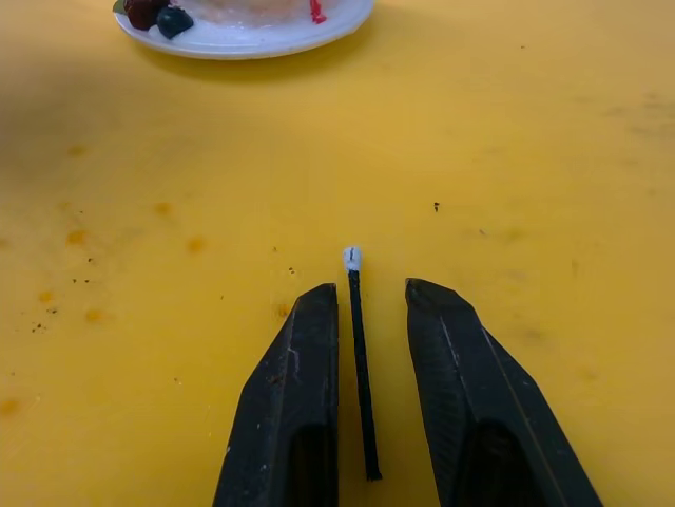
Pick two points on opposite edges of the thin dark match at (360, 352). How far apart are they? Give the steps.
True size ~ 5.8 cm
Edge pixels: (351, 246), (372, 480)
Apparent size = sqrt((372 - 351)**2 + (480 - 246)**2) = 235 px
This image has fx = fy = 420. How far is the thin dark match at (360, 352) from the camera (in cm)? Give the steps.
Depth = focal length * true size / apparent size = 420 * 5.8 / 235 = 10.4 cm
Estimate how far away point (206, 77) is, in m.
0.175
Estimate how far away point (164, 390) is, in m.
0.092
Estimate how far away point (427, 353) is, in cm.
8.0
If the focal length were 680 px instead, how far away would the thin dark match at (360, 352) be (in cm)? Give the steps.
Depth = focal length * true size / apparent size = 680 * 5.8 / 235 = 16.8 cm
